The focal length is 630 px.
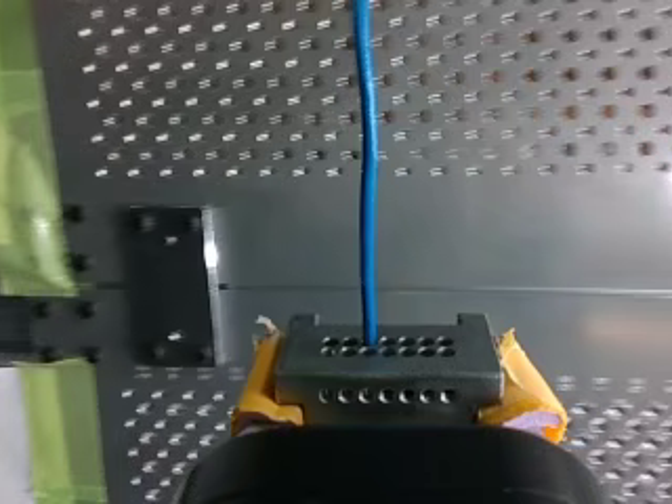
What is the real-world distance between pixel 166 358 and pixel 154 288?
1.72 inches

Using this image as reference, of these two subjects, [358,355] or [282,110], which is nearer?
[358,355]

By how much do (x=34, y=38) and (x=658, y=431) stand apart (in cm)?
42.9

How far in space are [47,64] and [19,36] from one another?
0.072 ft

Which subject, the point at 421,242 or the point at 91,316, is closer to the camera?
the point at 421,242

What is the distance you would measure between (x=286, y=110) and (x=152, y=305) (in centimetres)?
14.5

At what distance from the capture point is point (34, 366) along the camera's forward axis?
41.7 centimetres

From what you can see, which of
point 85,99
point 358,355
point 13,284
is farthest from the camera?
point 13,284

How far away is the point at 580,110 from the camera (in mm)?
338

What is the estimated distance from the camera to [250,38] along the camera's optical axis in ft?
1.19

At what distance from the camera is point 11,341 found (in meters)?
0.42

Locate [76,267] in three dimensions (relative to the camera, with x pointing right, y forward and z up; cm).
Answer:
(-15.9, 40.2, -1.0)

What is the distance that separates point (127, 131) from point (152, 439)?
19.5 cm

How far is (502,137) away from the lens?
0.35m

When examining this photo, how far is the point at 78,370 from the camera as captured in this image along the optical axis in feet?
1.36

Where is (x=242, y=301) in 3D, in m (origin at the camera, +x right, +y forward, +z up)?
(-0.057, 0.388, -0.030)

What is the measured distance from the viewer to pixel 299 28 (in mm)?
356

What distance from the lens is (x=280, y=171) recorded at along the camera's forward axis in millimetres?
371

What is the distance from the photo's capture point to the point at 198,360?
0.39m

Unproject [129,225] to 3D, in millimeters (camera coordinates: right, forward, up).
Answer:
(-124, 390, 16)

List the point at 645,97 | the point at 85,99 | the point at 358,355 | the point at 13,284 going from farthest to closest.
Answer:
1. the point at 13,284
2. the point at 85,99
3. the point at 645,97
4. the point at 358,355

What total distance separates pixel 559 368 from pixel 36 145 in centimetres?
33.7

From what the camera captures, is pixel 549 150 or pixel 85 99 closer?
pixel 549 150
